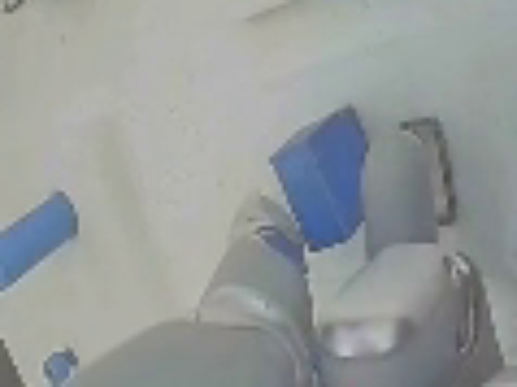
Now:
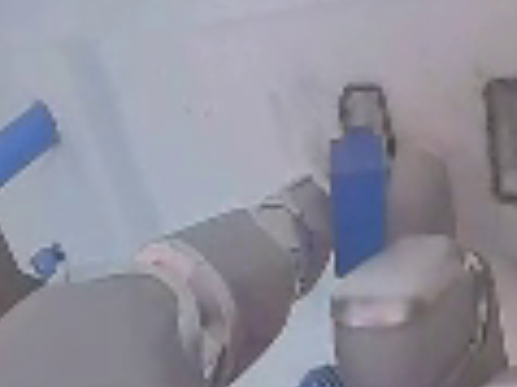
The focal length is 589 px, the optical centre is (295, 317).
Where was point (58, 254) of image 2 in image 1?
[71, 358]
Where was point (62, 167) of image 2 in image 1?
[81, 259]
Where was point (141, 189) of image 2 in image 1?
[167, 277]
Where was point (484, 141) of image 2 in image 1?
out of view
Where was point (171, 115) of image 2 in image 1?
[205, 190]
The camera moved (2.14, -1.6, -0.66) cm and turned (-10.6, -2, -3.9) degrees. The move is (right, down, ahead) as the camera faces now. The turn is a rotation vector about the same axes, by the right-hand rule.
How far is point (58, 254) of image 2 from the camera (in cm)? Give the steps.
Match in image 1: (71, 358)
Lens distortion: too large to triangulate
Depth ≈ 28.6 cm
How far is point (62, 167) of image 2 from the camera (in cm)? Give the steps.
Match in image 1: (81, 259)
Lens distortion: too large to triangulate
Depth ≈ 23.9 cm
